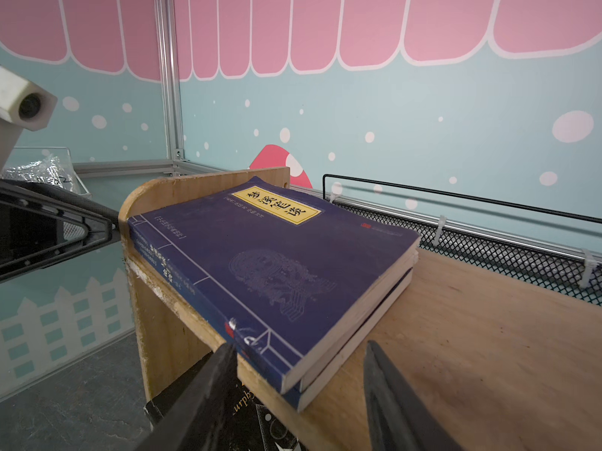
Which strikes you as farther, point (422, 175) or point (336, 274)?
point (422, 175)

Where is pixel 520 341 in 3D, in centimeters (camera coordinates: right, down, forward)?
(12.6, 6.2, 14.7)

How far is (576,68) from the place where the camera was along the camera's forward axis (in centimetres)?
26.2

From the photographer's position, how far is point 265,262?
6.01 inches

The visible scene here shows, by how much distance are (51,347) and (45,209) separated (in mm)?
716

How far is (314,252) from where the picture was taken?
0.163m

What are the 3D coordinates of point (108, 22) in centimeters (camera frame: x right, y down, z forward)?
(-43.9, -43.6, 55.8)

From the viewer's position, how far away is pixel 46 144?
0.528 m

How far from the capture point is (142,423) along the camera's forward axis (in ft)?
1.637

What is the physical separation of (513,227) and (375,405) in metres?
0.338

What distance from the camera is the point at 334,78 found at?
426mm

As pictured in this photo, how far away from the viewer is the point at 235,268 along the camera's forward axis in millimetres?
147

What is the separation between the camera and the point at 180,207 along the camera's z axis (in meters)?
0.221

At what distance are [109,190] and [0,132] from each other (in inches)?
21.06

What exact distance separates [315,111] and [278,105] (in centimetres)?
9.3

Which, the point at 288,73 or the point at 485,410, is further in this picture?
the point at 288,73

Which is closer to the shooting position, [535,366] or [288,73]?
[535,366]

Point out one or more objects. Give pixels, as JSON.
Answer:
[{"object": "black wire-mesh basket", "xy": [511, 249]}]
